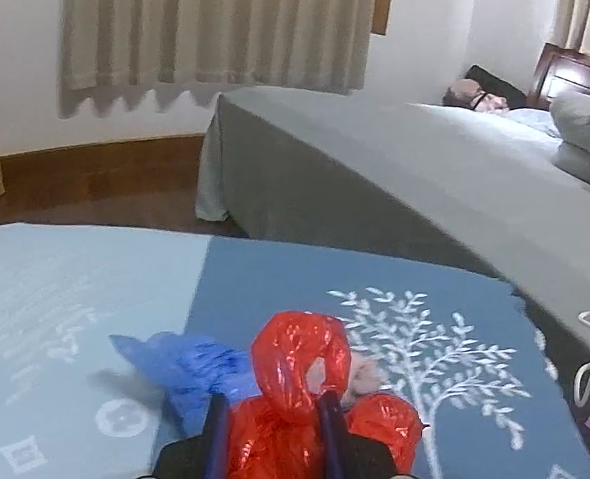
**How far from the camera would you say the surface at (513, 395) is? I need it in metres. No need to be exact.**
0.30 metres.

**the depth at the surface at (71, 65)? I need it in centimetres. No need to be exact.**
164 centimetres.

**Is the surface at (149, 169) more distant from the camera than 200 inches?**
No.

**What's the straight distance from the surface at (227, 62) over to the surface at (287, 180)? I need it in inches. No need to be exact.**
42 inches.

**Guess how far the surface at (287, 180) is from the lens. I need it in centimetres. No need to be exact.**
124 centimetres.

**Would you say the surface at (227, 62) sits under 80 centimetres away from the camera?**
No.

